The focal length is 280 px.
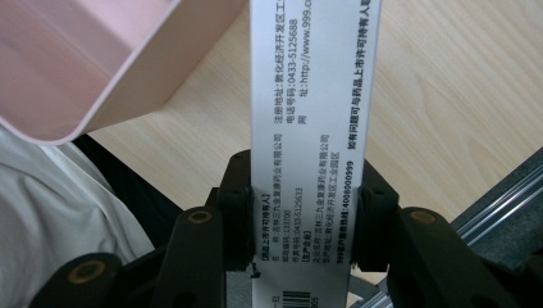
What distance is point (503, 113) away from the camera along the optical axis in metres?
0.27

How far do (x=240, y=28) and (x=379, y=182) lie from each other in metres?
0.22

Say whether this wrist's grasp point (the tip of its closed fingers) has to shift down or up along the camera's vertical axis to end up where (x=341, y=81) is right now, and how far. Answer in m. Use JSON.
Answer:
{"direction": "up", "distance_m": 0.024}

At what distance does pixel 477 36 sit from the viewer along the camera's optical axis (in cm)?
24.9

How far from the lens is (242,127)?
27.3 centimetres

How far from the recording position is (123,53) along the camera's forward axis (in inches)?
10.04

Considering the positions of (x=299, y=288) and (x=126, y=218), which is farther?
(x=126, y=218)

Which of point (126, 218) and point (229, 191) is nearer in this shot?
point (229, 191)

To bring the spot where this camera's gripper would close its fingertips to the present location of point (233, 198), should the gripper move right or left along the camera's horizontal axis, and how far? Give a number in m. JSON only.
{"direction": "left", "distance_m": 0.019}

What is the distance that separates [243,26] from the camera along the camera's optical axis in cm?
24.9

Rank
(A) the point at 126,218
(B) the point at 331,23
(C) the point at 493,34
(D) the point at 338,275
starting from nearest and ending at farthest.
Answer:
(B) the point at 331,23
(D) the point at 338,275
(C) the point at 493,34
(A) the point at 126,218

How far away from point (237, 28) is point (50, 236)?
293 mm

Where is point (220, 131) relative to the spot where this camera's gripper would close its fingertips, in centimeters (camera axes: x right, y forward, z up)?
(-5.8, 16.2, 2.8)

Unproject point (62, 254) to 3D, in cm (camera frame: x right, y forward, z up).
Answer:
(-23.3, 30.8, -11.3)

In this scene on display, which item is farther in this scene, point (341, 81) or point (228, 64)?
point (228, 64)

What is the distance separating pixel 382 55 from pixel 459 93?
0.08 m

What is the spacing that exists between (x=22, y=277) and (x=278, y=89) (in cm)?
33.5

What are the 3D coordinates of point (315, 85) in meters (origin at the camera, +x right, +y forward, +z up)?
(0.011, 0.069, 0.017)

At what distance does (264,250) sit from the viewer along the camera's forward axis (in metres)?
0.08

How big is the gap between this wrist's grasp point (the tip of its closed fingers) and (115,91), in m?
0.10

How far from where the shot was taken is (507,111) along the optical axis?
0.27m

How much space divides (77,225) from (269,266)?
32.2 cm

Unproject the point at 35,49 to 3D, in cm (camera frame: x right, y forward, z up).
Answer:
(-19.2, 22.5, 8.5)

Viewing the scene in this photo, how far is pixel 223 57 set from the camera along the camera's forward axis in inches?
10.07

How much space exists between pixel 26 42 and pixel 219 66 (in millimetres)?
155

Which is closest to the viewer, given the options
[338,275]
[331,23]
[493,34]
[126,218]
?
[331,23]

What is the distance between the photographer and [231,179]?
0.264 ft
